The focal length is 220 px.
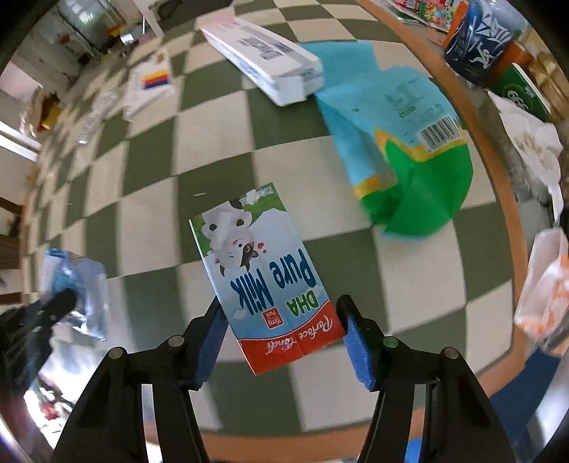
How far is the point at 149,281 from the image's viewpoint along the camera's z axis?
16.2 cm

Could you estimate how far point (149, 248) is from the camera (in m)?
0.166

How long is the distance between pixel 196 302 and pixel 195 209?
7.3cm

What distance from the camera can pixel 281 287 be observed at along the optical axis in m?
0.105

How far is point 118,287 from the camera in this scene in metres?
0.165

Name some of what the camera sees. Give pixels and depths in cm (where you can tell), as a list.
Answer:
- long white box (263, 61): 14.3 cm
- flattened milk carton (263, 271): 10.7 cm
- teal-and-green bag (402, 150)
- orange-and-white bag (544, 289)
- wrapper (75, 281)

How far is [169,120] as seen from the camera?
0.606ft

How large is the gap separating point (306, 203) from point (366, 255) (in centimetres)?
5.7

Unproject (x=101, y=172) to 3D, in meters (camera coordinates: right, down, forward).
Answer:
(-0.216, -0.087, 0.188)

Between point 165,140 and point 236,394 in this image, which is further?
point 165,140

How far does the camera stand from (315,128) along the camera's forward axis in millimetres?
165

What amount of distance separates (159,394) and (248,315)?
0.059 meters

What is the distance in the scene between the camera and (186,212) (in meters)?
0.166

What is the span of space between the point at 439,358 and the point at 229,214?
121 millimetres

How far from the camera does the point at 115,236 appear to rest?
0.173m

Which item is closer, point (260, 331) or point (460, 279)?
point (260, 331)

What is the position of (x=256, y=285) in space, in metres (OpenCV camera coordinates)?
(-0.012, 0.020, 0.105)

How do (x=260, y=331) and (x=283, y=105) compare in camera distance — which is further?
(x=283, y=105)
